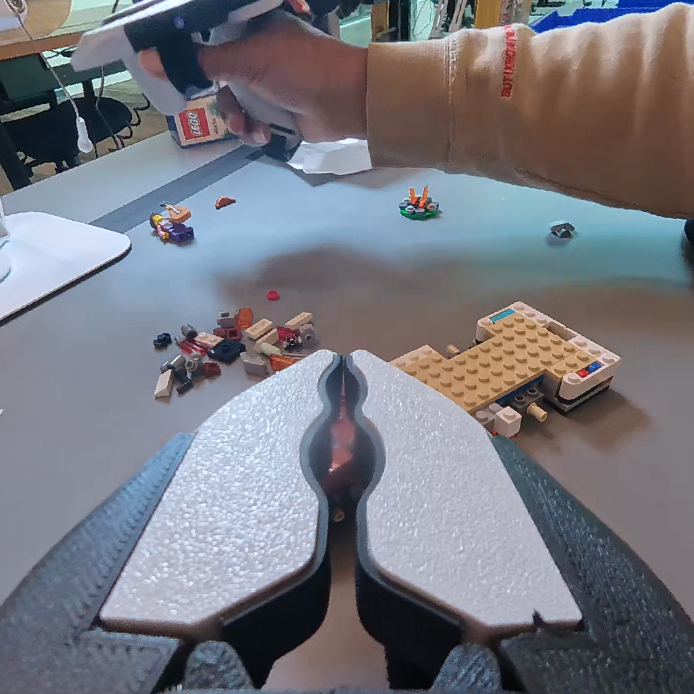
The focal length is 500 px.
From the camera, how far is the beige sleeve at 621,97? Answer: 29.6 centimetres
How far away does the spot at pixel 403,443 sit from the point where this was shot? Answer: 9.3 centimetres
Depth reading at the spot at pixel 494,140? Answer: 33.0 centimetres
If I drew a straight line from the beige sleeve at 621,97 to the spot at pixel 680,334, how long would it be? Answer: 13.7 centimetres
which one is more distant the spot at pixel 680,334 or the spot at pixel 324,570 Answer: the spot at pixel 680,334
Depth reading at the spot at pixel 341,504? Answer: 20.2 centimetres
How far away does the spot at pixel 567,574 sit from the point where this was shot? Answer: 6.8 centimetres
